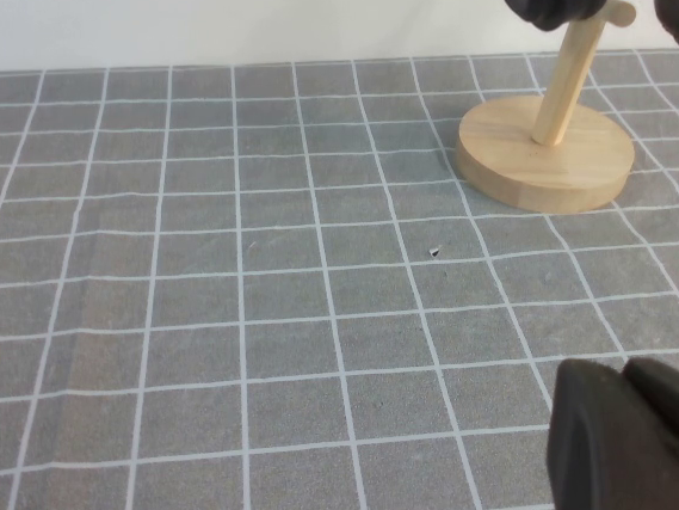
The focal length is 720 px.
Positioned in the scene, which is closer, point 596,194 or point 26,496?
point 26,496

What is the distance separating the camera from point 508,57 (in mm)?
656

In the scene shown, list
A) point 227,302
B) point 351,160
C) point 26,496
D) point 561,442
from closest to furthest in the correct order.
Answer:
point 561,442
point 26,496
point 227,302
point 351,160

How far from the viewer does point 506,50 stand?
25.89 inches

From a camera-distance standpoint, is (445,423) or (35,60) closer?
(445,423)

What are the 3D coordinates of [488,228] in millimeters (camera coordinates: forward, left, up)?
(474, -97, 17)

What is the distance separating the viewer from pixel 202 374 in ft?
1.259

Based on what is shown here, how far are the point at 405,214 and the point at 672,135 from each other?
23.0 cm

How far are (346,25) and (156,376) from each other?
0.372 meters

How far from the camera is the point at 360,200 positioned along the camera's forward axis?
499mm

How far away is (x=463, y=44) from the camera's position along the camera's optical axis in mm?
649

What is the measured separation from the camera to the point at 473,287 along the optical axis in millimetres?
432

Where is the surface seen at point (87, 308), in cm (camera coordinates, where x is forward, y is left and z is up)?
(42.2, 14.5, -3.1)

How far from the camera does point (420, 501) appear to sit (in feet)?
1.071

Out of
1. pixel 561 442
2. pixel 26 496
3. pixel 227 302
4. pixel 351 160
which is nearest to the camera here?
pixel 561 442

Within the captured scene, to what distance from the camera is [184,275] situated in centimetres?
44.4

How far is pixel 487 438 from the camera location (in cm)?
35.1

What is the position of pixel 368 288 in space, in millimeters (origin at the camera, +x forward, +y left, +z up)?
(432, -17, -20)

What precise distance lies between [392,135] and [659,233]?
20.5cm

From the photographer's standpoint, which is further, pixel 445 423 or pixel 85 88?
pixel 85 88

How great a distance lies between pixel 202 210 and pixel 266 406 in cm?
17.4

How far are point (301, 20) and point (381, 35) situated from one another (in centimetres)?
7.1

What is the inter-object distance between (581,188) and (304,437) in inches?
10.01
